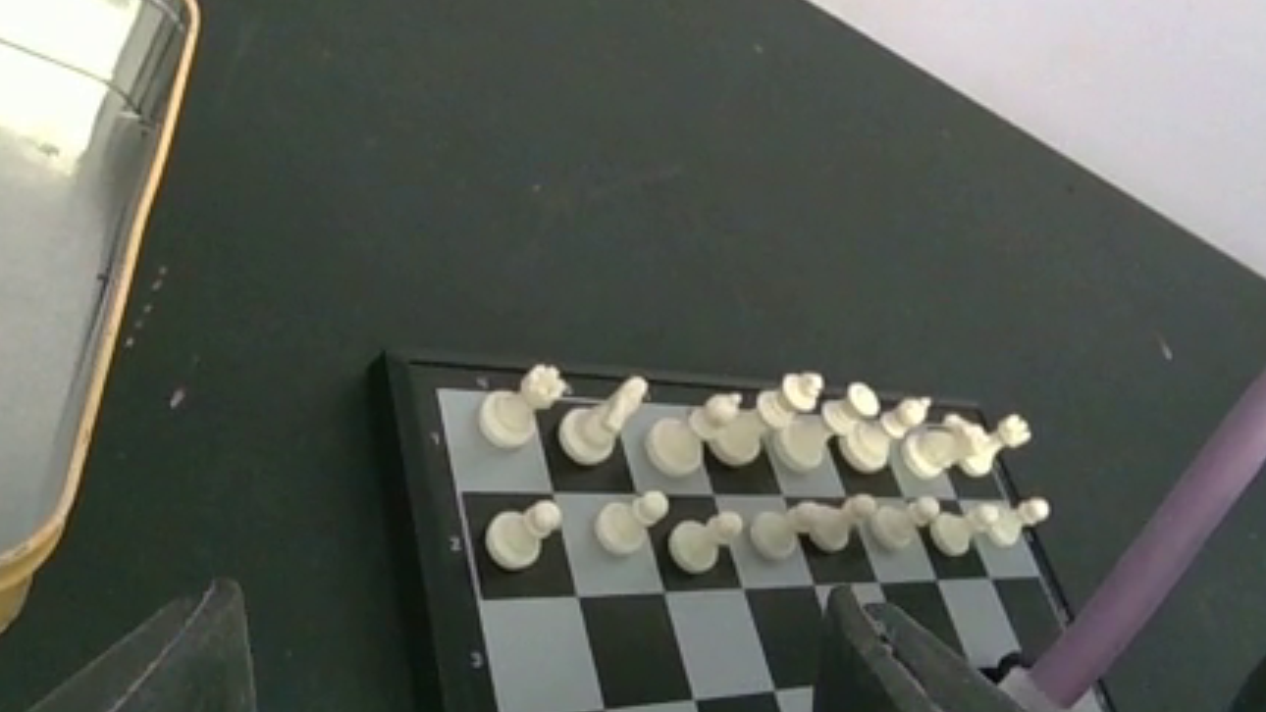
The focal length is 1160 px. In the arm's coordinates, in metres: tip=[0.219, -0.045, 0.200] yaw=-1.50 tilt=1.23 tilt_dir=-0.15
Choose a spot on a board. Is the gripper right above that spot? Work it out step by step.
Board: pixel (607, 695)
Where the gripper would land: below the image
Error right in the image: about 0.130 m
Error up in the image: about 0.081 m
Image right, in the arm's axes = (cos(yaw), sin(yaw)) = (cos(-1.50), sin(-1.50)) = (0.071, -0.997)
Image up, in the arm's axes = (-sin(yaw), cos(yaw)) = (0.997, 0.071)
Move = error right * image right + error up * image up = 0.130 * (0.071, -0.997) + 0.081 * (0.997, 0.071) = (0.090, -0.124) m
Goal = tip + move = (0.219, -0.045) + (0.090, -0.124) = (0.309, -0.169) m
Length of the move = sqrt(0.090^2 + (-0.124)^2) = 0.153 m
Lined up (within 0.02 m)? 0.153 >= 0.02, so no
